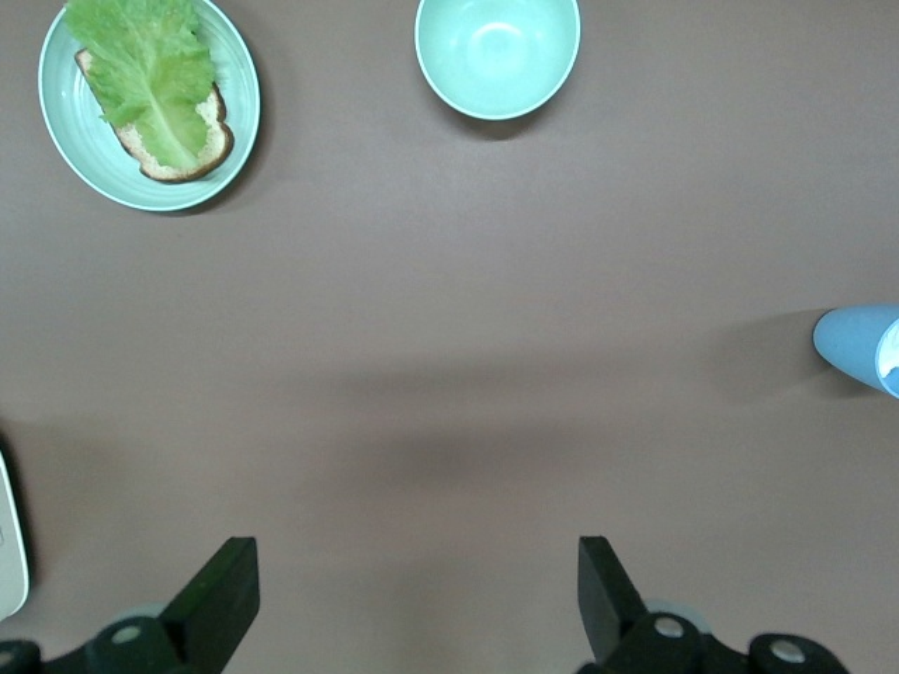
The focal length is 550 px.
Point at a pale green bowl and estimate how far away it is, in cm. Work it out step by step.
Location: (495, 56)
Edge pixels: (419, 59), (575, 59)
Apparent span = 575 - 419 = 156 px
Actual span: about 13.0 cm
Distance from the camera = focal length * actual span / apparent span = 550 * 13.0 / 156 = 45.8 cm
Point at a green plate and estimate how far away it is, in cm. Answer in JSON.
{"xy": [86, 141], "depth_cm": 50.6}
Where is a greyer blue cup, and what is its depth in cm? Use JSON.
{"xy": [857, 337], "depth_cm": 46.1}
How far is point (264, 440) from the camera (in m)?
0.564
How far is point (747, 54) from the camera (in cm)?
48.8
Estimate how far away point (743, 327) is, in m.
0.531
